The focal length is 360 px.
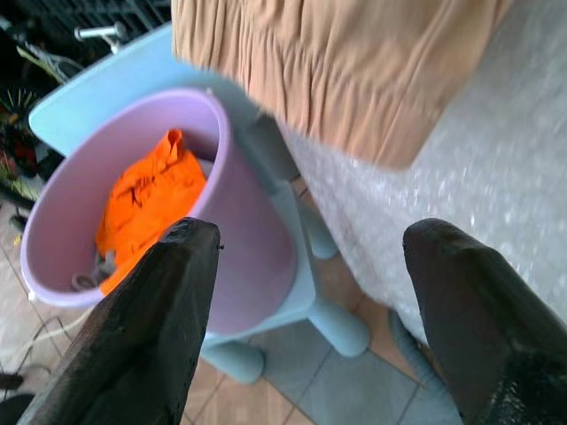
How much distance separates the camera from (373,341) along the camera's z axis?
792 millimetres

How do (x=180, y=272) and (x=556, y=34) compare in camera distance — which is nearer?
(x=180, y=272)

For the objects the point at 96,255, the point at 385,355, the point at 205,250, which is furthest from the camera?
the point at 385,355

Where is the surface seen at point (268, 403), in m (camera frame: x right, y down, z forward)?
(-0.032, 0.460, 0.823)

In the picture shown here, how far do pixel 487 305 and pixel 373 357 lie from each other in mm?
793

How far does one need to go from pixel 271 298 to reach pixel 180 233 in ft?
1.507

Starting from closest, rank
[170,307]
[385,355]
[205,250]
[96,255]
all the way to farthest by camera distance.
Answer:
[170,307], [205,250], [96,255], [385,355]

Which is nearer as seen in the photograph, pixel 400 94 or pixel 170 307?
pixel 170 307

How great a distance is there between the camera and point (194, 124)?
512 mm

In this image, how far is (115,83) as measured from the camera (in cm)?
53.5

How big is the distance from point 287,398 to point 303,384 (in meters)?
0.049

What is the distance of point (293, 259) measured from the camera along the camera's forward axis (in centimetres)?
58.1

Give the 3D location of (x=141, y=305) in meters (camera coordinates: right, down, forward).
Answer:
(-0.025, 0.017, 0.062)

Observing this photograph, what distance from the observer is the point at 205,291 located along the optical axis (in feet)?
0.285

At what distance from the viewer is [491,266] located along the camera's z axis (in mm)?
71

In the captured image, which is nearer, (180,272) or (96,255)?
(180,272)

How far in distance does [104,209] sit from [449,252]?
23.25 inches

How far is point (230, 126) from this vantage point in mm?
414

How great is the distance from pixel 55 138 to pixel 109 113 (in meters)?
0.112

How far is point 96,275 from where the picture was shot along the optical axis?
1.580 ft

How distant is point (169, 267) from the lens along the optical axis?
0.230ft

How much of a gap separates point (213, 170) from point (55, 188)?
0.306 meters

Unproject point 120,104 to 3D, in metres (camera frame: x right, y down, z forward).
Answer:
(-0.254, -0.160, 0.557)
